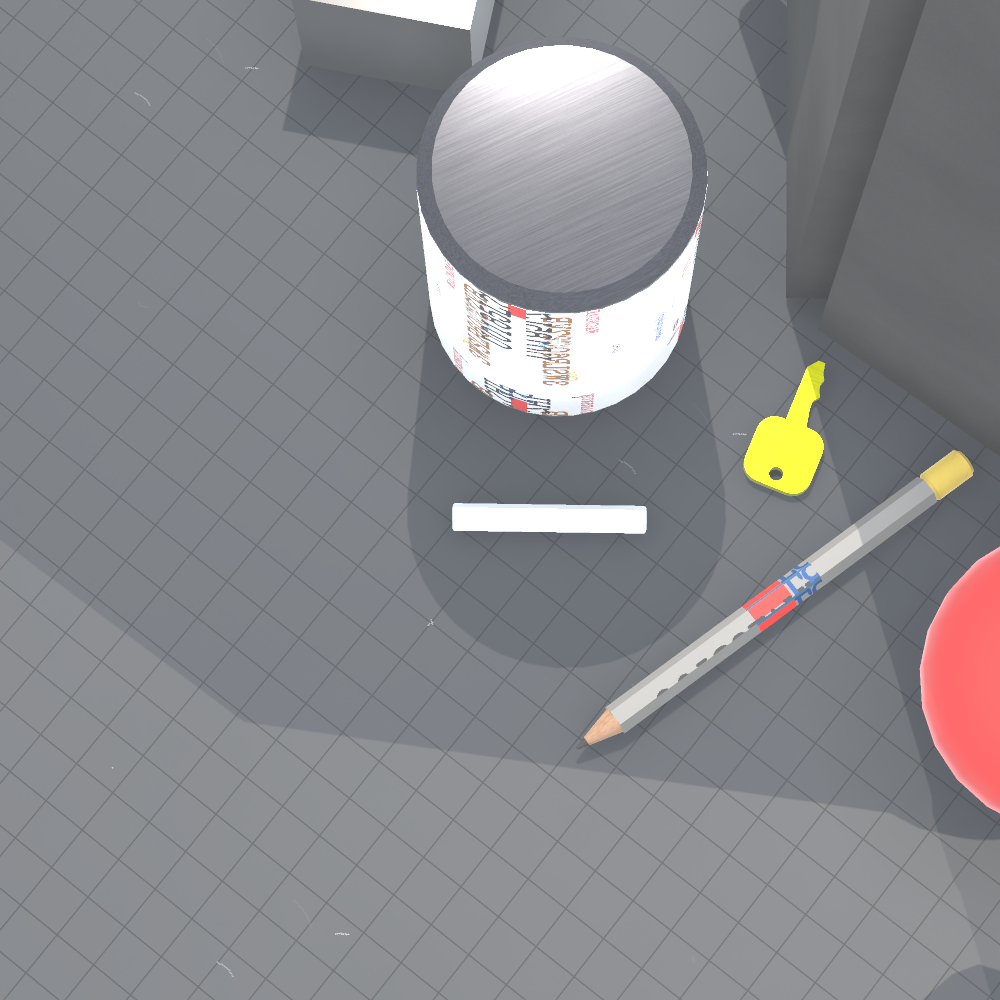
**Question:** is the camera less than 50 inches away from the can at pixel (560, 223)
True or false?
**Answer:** true

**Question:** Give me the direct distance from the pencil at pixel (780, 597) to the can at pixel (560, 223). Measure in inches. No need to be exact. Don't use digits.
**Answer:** six inches

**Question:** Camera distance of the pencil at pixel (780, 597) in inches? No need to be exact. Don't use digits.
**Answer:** thirty-two inches

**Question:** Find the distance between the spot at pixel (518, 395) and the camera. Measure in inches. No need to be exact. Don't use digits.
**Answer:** thirty-two inches

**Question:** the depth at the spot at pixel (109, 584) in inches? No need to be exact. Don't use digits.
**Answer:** thirty-three inches

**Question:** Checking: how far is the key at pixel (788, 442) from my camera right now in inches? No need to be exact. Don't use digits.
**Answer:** thirty-three inches

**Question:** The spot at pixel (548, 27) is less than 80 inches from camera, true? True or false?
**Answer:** true

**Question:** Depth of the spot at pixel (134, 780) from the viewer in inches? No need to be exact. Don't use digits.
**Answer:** thirty-two inches

